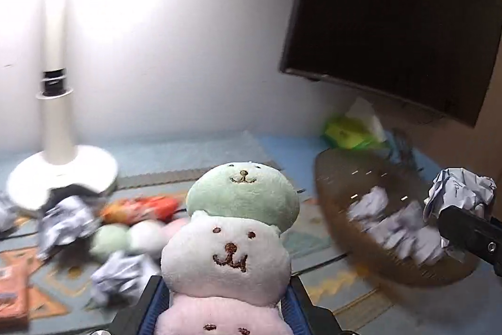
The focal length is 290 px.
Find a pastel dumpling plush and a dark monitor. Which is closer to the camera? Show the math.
Pastel dumpling plush: at (247, 190), depth ≈ 11.9 cm
Dark monitor: at (399, 10), depth ≈ 35.2 cm
Compare the depths: 11.9 < 35.2
Closer to the camera: pastel dumpling plush
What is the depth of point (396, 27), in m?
0.38
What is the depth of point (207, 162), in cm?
44.2
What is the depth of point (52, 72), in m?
0.28
